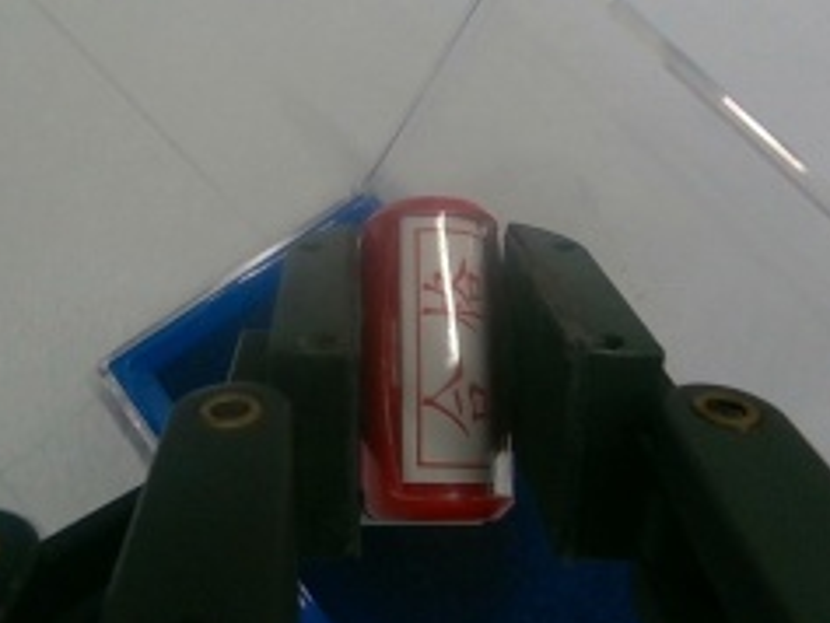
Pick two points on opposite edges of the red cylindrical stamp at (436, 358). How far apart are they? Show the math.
Real span ≈ 3.8 cm
Opposite edges: (436, 197), (436, 519)
Apparent span = 519 − 197 = 322 px
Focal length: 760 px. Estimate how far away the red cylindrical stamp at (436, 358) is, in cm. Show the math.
Distance from the camera = focal length × real span / apparent span = 760 × 3.8 / 322 = 9.0 cm
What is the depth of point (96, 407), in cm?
19.8
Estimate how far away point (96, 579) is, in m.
0.066
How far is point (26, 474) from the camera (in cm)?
19.0
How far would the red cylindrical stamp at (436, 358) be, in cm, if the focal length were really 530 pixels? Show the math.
Distance from the camera = focal length × real span / apparent span = 530 × 3.8 / 322 = 6.3 cm
